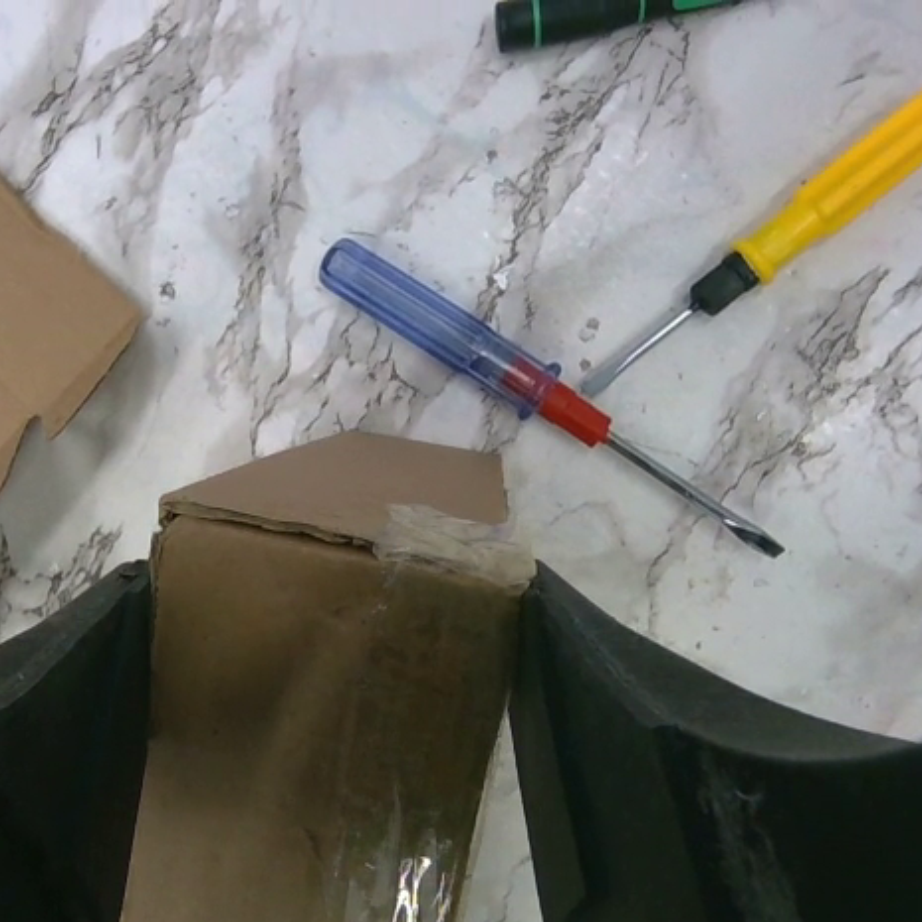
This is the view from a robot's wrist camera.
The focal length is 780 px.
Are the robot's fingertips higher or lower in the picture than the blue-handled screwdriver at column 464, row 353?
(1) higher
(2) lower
2
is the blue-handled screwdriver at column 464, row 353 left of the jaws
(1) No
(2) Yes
1
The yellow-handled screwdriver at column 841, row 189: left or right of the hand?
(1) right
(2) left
1
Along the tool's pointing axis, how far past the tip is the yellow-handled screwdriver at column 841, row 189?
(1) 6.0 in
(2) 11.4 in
1
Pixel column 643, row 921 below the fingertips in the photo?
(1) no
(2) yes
2
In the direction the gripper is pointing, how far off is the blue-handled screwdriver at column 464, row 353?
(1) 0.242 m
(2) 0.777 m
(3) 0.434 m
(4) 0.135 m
4
